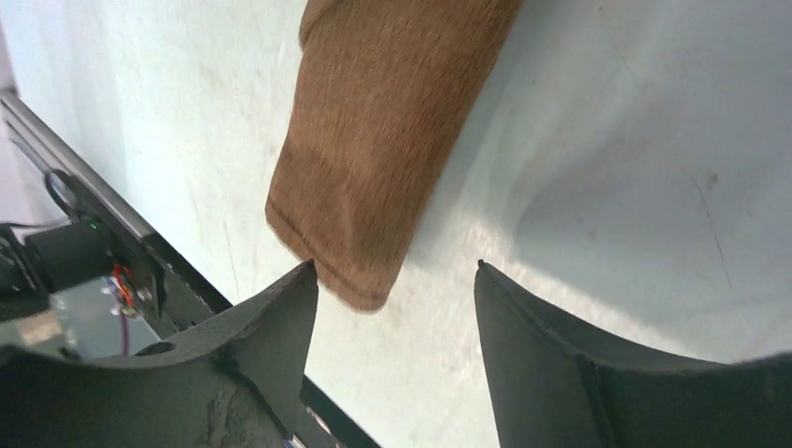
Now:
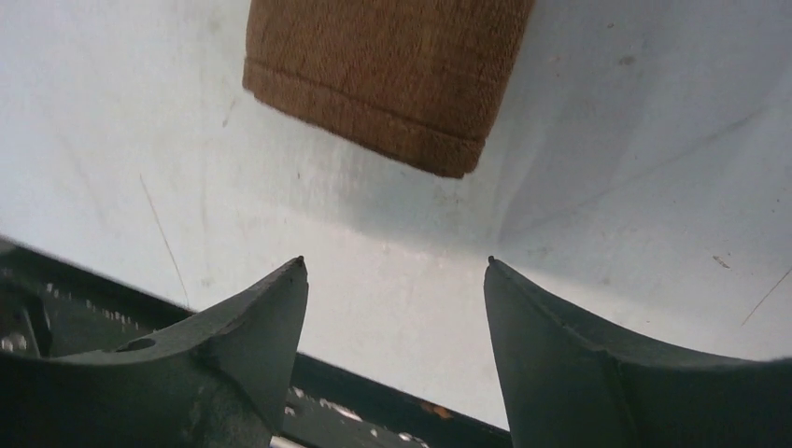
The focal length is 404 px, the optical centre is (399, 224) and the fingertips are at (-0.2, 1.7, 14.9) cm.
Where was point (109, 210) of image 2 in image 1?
[206, 233]
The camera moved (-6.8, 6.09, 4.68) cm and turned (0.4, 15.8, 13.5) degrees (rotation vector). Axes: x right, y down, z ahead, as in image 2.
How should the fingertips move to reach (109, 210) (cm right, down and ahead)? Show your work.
Match in image 1: (206, 233)
Lens distortion: small
With the camera's turn undone = (206, 233) rotated by (-0.4, -15.8, -13.5) degrees = (55, 307)
Parallax in y = 307 - 210 = 97 px
Pixels from centre = 307 - 224 = 83 px
Depth = (focal length * move down - pixels from centre * move ahead) / parallax = (404 * 6.09 - 83 * 4.68) / 97 = (2460.36 - 388.44) / 97 = 2071.92 / 97 = 21.4 cm
Right of the camera ~ -15.6 cm
Down from the camera ~ -0.7 cm
Offset = (right, down, depth) - fingertips = (-15.6, -0.7, 21.4) - (-0.2, 1.7, 14.9) = (-15.4, -2.4, 6.5) cm
Between the fingers? no
